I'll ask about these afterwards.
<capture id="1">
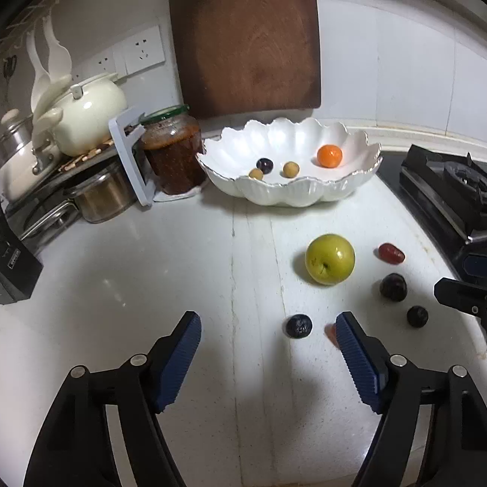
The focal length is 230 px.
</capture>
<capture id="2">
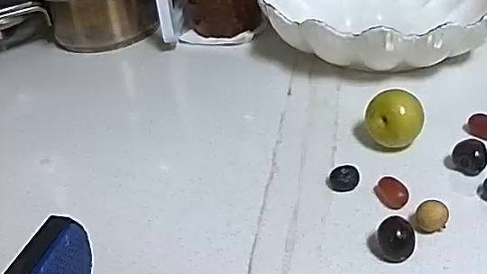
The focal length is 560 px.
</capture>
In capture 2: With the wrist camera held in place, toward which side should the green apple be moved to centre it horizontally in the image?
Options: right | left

left

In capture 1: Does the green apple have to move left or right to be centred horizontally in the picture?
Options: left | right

left

